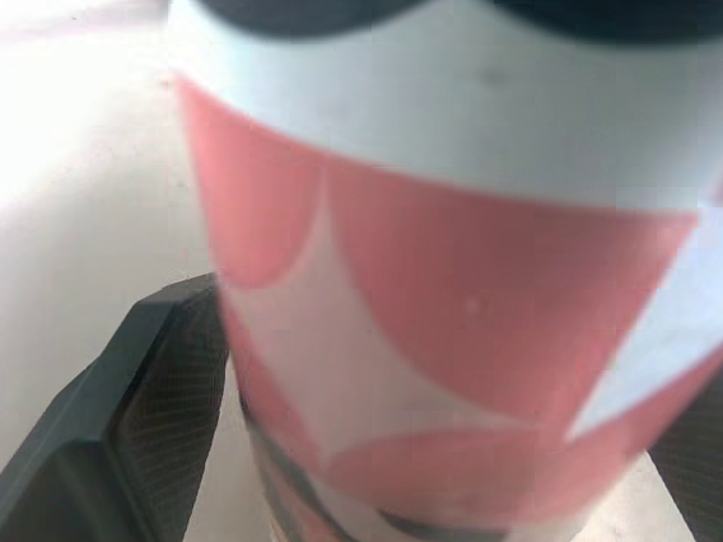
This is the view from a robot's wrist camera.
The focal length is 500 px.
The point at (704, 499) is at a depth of 65mm.
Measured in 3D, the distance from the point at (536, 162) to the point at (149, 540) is 65mm.
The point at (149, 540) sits 65mm from the camera.
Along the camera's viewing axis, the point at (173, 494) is 67mm out.
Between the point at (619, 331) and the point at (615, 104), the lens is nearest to the point at (615, 104).
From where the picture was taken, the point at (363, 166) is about 54mm away.
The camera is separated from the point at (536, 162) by 49mm.
